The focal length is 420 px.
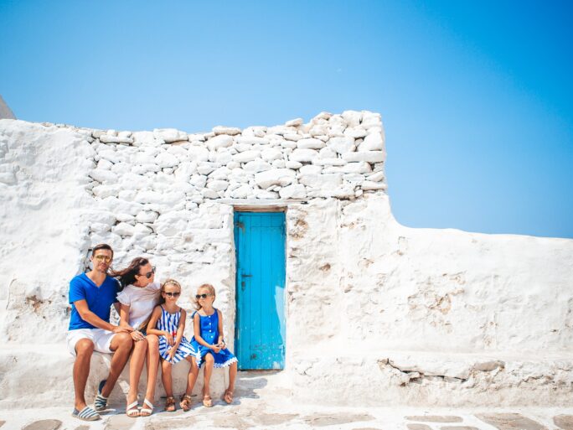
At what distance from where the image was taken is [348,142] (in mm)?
5142

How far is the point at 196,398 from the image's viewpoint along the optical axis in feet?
12.3

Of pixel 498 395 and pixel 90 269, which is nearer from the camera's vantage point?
pixel 498 395

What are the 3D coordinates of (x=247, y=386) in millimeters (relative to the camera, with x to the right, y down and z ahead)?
(-390, 1725, 4259)

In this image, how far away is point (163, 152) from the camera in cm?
520

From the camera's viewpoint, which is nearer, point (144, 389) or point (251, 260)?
point (144, 389)

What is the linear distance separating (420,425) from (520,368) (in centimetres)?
118

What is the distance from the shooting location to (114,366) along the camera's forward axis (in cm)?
346

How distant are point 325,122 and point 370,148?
72 centimetres

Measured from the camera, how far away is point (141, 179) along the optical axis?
5047 mm

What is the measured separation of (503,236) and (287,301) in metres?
2.46

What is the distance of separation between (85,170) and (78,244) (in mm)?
935

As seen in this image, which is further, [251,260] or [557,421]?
[251,260]

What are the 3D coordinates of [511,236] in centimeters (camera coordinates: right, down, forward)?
(239, 23, 445)

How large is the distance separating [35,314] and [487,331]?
15.0ft

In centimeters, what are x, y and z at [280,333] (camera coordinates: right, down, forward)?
(-7, 138, 496)

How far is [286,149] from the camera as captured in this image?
17.0 feet

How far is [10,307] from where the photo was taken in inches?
172

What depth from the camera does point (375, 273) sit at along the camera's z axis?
4536mm

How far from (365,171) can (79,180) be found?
11.1 ft

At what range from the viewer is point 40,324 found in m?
4.38
